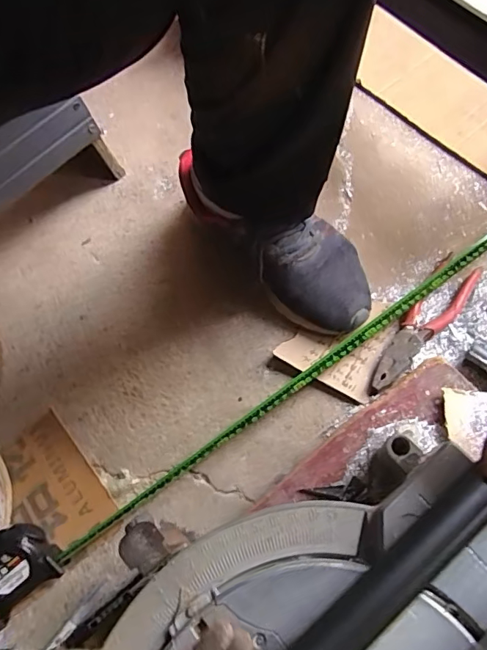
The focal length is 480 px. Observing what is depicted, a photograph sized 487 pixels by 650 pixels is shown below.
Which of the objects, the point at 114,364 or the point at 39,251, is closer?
the point at 114,364

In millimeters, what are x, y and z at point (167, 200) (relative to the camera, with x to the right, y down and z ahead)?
(-96, -165, 671)

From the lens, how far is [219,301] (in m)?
0.59

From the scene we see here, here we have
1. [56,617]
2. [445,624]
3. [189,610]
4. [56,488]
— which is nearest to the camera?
[445,624]

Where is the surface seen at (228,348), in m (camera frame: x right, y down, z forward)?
(-0.013, 0.028, 0.562)

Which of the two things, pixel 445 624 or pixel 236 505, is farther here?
pixel 236 505

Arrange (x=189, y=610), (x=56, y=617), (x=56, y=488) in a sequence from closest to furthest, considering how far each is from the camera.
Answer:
1. (x=189, y=610)
2. (x=56, y=617)
3. (x=56, y=488)

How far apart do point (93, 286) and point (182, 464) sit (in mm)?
263

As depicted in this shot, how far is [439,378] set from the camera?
46.4 cm

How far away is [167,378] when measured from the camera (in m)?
0.56

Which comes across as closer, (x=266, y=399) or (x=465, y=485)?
(x=465, y=485)

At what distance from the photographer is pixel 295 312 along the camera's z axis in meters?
0.53

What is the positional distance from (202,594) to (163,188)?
19.90 inches

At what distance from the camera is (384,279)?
0.56 metres

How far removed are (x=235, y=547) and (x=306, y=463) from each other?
4.27 inches

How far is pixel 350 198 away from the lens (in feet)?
2.02

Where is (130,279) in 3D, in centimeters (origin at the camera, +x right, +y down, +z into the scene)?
(-13.5, -5.6, 63.1)

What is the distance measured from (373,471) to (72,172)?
1.917 feet

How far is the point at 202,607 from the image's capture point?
35.9 centimetres

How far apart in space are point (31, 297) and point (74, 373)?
12.4 centimetres

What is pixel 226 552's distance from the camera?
1.266 ft

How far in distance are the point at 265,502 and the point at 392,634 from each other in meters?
0.16

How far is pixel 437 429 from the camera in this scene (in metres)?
0.44
